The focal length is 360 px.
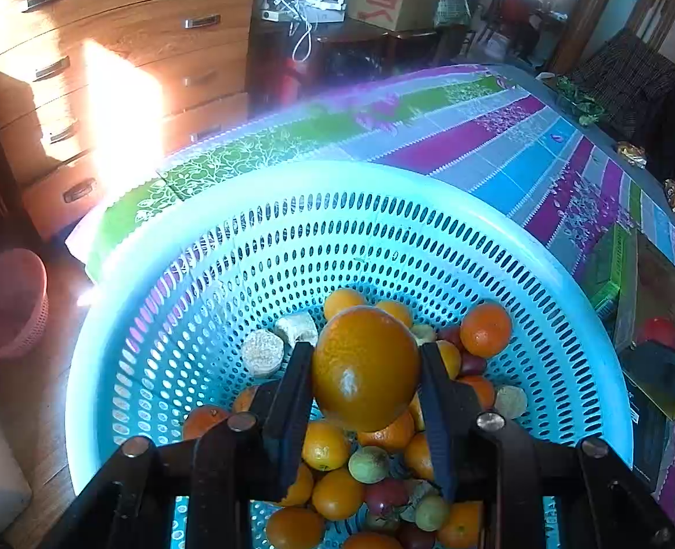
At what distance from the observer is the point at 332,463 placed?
8.25 inches

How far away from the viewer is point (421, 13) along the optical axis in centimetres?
130.3

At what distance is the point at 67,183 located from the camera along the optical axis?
2.431 feet

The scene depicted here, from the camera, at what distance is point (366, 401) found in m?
0.10

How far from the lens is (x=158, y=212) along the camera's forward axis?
32.9 centimetres

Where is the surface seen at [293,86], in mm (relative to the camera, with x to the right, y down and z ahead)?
(-175, -716, 1222)

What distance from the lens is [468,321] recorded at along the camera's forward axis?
0.27 metres

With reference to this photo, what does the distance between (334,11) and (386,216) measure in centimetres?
130.2

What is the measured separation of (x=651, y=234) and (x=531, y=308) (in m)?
0.67

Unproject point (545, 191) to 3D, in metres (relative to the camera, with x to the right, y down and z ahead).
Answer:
(0.366, -0.147, 0.540)

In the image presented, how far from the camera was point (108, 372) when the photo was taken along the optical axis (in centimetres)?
14.4

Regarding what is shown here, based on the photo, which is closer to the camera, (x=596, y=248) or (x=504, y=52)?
(x=596, y=248)

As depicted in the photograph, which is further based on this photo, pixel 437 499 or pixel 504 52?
pixel 504 52

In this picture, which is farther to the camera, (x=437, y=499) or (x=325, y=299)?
(x=325, y=299)

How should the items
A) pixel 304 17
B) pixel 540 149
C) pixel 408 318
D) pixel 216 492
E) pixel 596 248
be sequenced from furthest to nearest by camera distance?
1. pixel 304 17
2. pixel 540 149
3. pixel 596 248
4. pixel 408 318
5. pixel 216 492

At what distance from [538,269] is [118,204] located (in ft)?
1.35

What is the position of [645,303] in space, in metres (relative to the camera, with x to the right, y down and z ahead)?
(0.313, 0.032, 0.262)

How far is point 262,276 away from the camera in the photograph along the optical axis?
0.892 feet

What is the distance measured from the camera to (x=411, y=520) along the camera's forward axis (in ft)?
0.64

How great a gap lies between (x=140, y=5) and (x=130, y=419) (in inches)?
36.11

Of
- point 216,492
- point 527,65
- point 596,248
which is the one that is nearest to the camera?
point 216,492

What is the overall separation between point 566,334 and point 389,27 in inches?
58.12

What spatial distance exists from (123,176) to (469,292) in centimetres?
100.3
